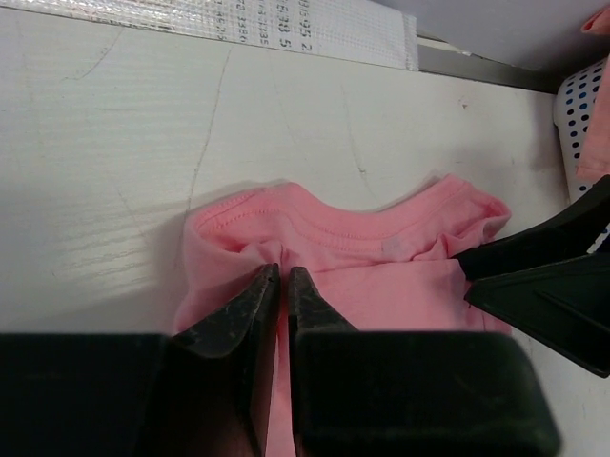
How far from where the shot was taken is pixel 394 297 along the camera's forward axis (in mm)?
215

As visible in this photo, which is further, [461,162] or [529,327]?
[461,162]

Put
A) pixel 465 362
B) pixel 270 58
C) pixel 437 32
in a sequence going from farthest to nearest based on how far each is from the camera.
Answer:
1. pixel 437 32
2. pixel 270 58
3. pixel 465 362

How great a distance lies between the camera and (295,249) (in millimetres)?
179

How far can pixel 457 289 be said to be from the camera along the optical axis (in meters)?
0.245

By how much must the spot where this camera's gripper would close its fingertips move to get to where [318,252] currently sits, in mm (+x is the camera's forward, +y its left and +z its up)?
(41, -16, 6)

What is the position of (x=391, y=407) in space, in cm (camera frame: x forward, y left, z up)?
(3.1, -0.8, -1.5)

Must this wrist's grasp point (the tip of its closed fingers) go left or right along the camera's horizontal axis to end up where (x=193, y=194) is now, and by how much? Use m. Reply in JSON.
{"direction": "left", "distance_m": 0.039}

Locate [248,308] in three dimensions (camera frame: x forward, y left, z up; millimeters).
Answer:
(99, 13, -20)

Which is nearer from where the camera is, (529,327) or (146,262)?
(146,262)

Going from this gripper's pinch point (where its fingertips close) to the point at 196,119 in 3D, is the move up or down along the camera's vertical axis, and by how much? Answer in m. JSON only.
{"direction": "up", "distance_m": 0.066}

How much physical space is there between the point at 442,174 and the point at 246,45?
16.1 cm

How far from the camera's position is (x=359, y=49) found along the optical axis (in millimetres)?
241

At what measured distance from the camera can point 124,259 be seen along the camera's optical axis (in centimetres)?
14.1

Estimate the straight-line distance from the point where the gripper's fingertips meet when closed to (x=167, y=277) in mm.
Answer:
47

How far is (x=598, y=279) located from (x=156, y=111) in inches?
9.17

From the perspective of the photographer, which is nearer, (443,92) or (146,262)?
(146,262)

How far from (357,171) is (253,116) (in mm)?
71

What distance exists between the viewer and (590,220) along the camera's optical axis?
9.36 inches

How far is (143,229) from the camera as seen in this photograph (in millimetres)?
146

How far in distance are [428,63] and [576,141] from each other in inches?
7.33

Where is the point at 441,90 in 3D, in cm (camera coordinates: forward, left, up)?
(27.3, -10.6, 10.4)

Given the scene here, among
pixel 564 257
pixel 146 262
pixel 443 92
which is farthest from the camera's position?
pixel 443 92

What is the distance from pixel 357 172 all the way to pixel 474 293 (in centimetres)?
9.6

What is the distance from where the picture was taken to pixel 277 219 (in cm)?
17.3

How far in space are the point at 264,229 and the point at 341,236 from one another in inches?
1.95

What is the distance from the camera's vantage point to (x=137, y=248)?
14.4cm
